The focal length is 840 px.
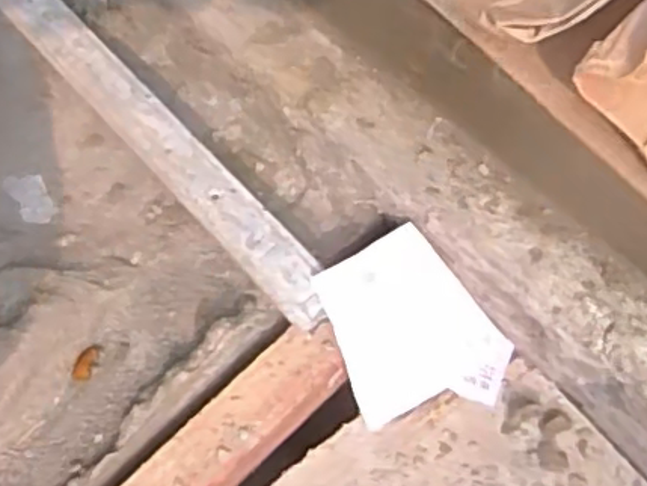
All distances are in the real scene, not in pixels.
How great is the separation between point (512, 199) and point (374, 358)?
0.401 feet

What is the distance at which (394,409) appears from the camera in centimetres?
50.4

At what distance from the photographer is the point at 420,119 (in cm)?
50.4

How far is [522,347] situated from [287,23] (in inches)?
9.93

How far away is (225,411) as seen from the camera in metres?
0.491

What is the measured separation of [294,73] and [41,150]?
0.186 metres

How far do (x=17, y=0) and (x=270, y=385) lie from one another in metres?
0.315

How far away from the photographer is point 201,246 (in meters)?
0.533

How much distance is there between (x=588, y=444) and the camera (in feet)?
1.658

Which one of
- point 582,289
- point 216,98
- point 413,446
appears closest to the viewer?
point 582,289

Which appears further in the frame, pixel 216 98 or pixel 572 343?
pixel 216 98

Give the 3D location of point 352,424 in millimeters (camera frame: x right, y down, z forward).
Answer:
(18, 112, 512)

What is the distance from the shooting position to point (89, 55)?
1.820 feet

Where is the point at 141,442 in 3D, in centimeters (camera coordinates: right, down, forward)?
(-10.7, 11.7, 48.8)

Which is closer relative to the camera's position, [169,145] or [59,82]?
[169,145]

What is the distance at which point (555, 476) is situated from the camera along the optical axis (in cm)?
49.9

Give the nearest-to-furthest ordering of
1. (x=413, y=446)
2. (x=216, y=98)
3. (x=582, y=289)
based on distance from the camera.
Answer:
(x=582, y=289) → (x=413, y=446) → (x=216, y=98)

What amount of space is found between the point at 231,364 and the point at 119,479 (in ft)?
0.301

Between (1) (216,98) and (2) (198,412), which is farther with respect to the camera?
(1) (216,98)

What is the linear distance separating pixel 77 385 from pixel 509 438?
0.877ft

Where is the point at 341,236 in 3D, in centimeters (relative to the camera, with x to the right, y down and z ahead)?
(1.1, -0.4, 52.4)

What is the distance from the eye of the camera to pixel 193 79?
0.576m

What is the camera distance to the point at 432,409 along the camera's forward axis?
0.514 meters
